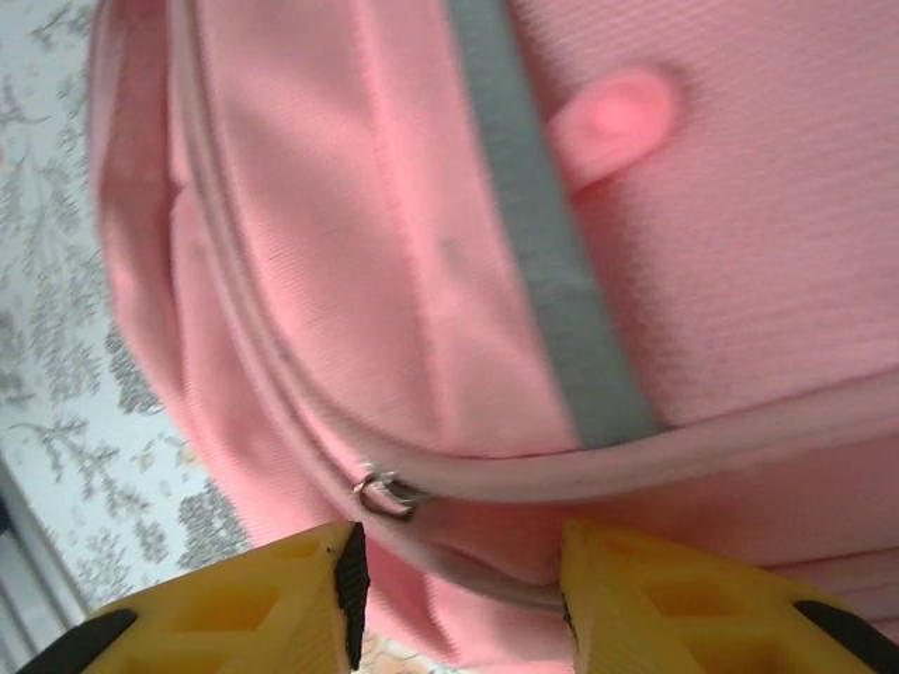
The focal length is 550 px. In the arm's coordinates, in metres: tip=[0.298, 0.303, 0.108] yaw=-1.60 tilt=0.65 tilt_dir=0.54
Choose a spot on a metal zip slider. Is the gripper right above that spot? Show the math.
Metal zip slider: pixel (382, 492)
Going straight down, the gripper lands at: (460, 545)
Error right in the image ~ -0.013 m
Error up in the image ~ 0.010 m
Image right, in the arm's axes = (cos(yaw), sin(yaw)) = (cos(-1.60), sin(-1.60)) = (-0.029, -1.000)
Image up, in the arm's axes = (-sin(yaw), cos(yaw)) = (1.000, -0.029)
Move = error right * image right + error up * image up = -0.013 * (-0.029, -1.000) + 0.010 * (1.000, -0.029) = (0.010, 0.013) m
Target = tip + move = (0.298, 0.303) + (0.010, 0.013) = (0.308, 0.316) m
Length of the move = sqrt(0.010**2 + 0.013**2) = 0.016 m
Lined up (within 0.02 m)? 0.016 < 0.02, so yes
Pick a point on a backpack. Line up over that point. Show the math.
Backpack: pixel (475, 274)
Going straight down, the gripper lands at: (460, 545)
Error right in the image ~ 0.008 m
Error up in the image ~ 0.043 m
Image right, in the arm's axes = (cos(yaw), sin(yaw)) = (cos(-1.60), sin(-1.60)) = (-0.029, -1.000)
Image up, in the arm's axes = (-sin(yaw), cos(yaw)) = (1.000, -0.029)
Move = error right * image right + error up * image up = 0.008 * (-0.029, -1.000) + 0.043 * (1.000, -0.029) = (0.043, -0.009) m
Target = tip + move = (0.298, 0.303) + (0.043, -0.009) = (0.341, 0.294) m
Length of the move = sqrt(0.043**2 + (-0.009)**2) = 0.044 m
Lined up to begin with (within 0.02 m)? 0.044 >= 0.02, so no
